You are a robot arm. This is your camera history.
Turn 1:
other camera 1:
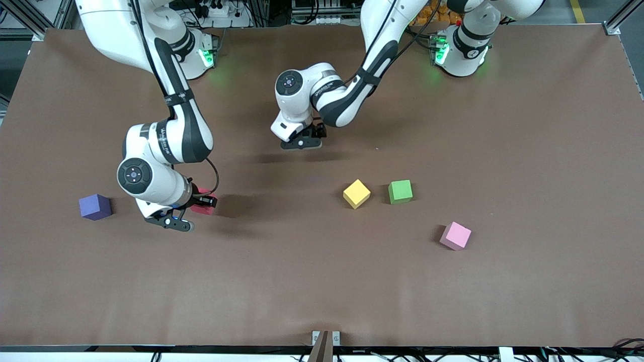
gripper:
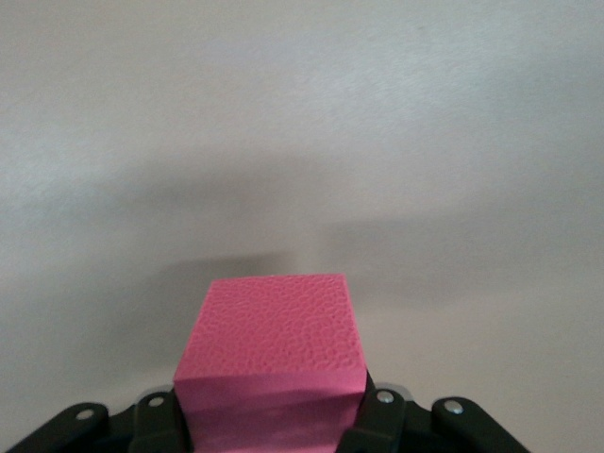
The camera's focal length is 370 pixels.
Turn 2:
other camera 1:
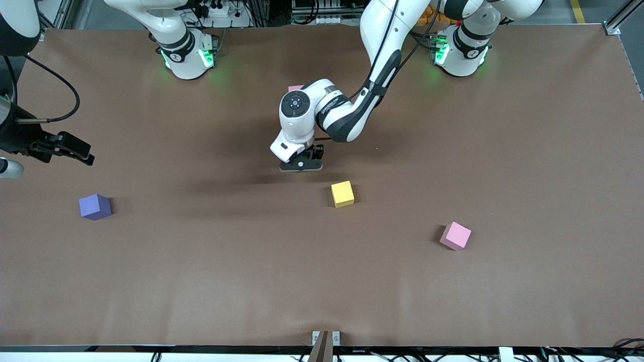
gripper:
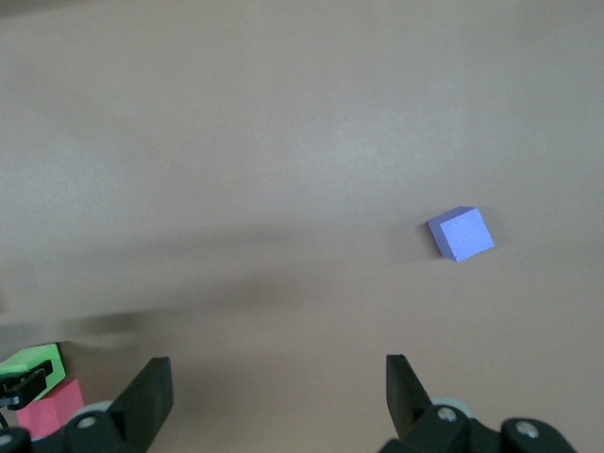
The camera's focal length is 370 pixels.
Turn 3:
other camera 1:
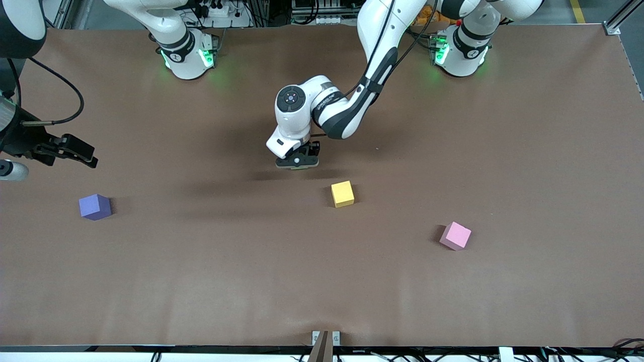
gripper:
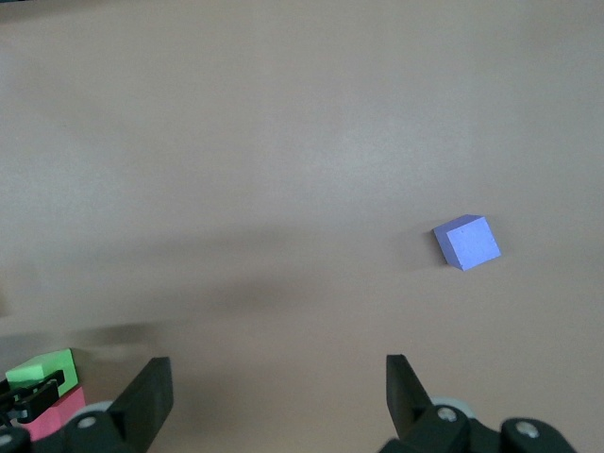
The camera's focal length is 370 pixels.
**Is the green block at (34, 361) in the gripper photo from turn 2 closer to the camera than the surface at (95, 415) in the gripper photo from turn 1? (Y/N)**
N

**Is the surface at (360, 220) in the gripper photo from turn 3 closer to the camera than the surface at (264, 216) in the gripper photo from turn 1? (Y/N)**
N

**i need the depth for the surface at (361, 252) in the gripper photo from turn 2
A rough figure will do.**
576 mm

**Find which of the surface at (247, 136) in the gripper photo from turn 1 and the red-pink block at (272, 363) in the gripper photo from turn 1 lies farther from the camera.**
the surface at (247, 136) in the gripper photo from turn 1

